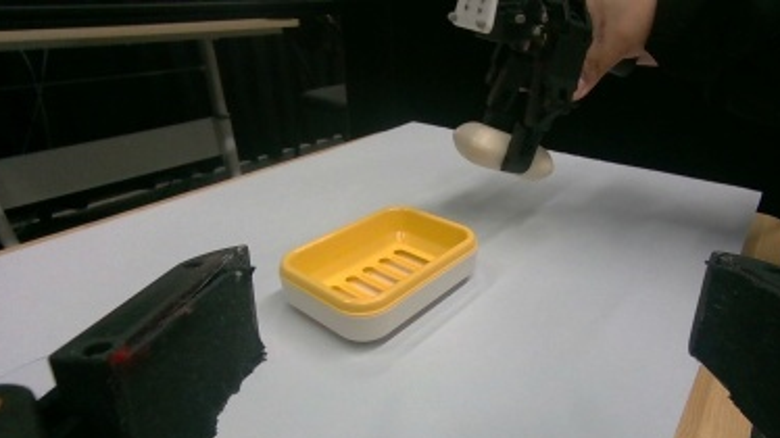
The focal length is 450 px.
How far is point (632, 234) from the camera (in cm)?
42.0
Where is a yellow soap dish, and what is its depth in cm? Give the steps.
Location: (366, 276)
Endpoints: (302, 310), (470, 231)
Size in pixels = sqrt((470 - 302)^2 + (310 - 231)^2) = 186 px
True size: about 13.4 cm
Distance from the camera = focal length * true size / size in pixels = 450 * 13.4 / 186 = 32.4 cm
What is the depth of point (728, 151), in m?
0.586
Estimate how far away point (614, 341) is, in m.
0.289
